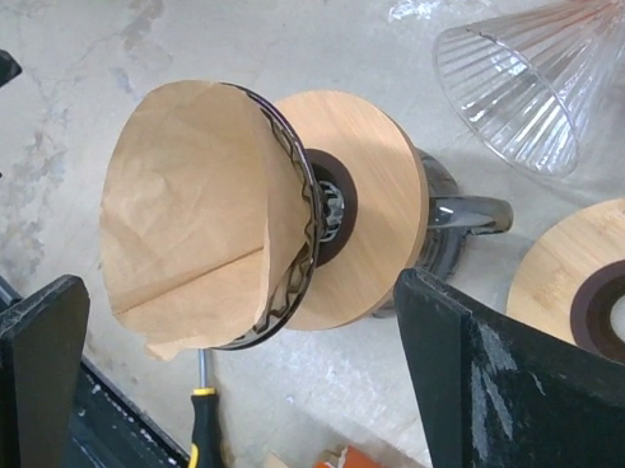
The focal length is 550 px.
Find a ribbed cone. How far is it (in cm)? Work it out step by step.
Pixel: (507, 90)
Endpoints: (534, 9), (580, 148)
Span in the image = √((580 - 534)² + (148 - 9)²) = 146 px
Actual span ≈ 8.0 cm
Distance = focal length · actual span / span in the image = 550 · 8.0 / 146 = 30.1 cm
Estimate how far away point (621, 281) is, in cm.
26.8
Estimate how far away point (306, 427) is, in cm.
39.2
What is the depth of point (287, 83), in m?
0.416
